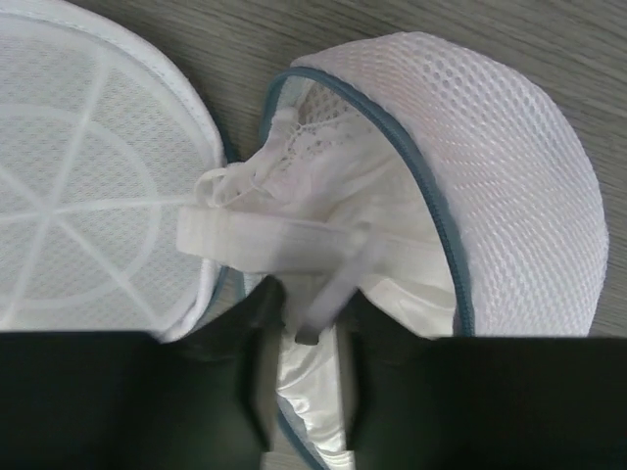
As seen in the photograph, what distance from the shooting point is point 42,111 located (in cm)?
16.5

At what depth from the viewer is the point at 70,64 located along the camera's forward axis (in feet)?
0.51

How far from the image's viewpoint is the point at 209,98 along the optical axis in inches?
6.71

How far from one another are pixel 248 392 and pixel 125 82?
5.58 inches

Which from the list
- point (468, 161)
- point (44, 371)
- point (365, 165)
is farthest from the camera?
point (365, 165)

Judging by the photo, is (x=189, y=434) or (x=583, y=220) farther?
(x=583, y=220)

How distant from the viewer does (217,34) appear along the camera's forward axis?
0.16 metres

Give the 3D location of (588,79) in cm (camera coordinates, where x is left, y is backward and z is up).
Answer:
(-12.5, -17.3, 7.1)

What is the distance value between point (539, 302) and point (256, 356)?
8.3 centimetres

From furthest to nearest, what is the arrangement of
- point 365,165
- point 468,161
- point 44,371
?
1. point 365,165
2. point 468,161
3. point 44,371

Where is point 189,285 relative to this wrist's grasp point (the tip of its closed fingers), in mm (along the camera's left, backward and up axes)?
(61, -47, -8)

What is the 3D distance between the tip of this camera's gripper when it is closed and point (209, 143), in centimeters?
7.3

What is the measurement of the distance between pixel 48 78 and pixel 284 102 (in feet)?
0.33

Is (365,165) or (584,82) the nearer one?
(365,165)

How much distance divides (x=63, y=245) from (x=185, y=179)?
0.07 m

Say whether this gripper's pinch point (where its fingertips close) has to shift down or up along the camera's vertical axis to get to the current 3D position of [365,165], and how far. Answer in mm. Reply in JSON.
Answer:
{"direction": "up", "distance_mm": 43}

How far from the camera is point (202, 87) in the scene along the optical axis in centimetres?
16.9

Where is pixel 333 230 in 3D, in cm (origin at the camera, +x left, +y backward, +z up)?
(-0.6, -12.6, 0.1)

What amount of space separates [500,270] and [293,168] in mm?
77

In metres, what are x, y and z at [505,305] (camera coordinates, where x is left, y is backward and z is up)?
(-0.052, -0.105, -0.020)

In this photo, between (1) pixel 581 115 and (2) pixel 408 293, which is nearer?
(2) pixel 408 293

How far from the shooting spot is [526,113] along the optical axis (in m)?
0.12

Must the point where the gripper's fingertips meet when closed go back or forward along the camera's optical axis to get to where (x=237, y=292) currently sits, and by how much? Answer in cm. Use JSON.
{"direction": "forward", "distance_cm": 5.6}

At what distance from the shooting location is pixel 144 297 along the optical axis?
202 mm

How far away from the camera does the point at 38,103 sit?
0.535 ft

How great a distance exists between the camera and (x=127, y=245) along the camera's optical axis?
0.612ft

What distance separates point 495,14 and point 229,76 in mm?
118
